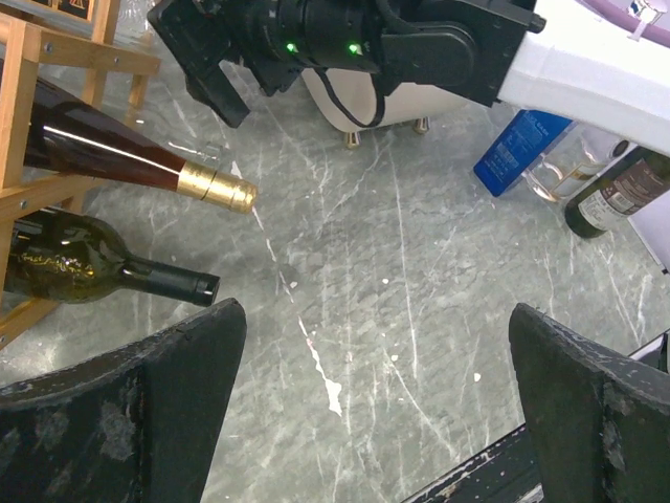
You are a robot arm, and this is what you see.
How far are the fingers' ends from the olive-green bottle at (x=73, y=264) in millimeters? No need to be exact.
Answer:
319 mm
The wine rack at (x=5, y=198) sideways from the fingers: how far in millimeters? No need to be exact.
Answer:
left 247 mm
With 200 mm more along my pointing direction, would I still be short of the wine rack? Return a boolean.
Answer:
false
